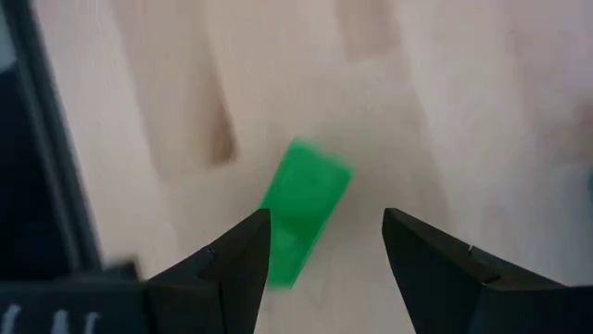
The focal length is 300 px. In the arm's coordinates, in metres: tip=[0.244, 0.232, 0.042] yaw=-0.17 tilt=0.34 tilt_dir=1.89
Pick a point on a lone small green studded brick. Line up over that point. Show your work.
Lone small green studded brick: at (304, 223)
Where the gripper would land: (330, 208)
Offset right in the picture: about -0.011 m
Offset up in the picture: about -0.007 m
Picture right, in the arm's axes = (cos(yaw), sin(yaw)) = (cos(-0.17), sin(-0.17)) = (0.986, -0.169)
Picture up, in the arm's axes = (-sin(yaw), cos(yaw)) = (0.169, 0.986)
Move = offset right * picture right + offset up * picture up = -0.011 * (0.986, -0.169) + (-0.007) * (0.169, 0.986) = (-0.012, -0.005) m
New position = tip + move = (0.244, 0.232) + (-0.012, -0.005) = (0.232, 0.227) m
Length of the move = sqrt((-0.012)^2 + (-0.005)^2) = 0.013 m
Lined up before moving (within 0.02 m)? 0.013 < 0.02, so yes
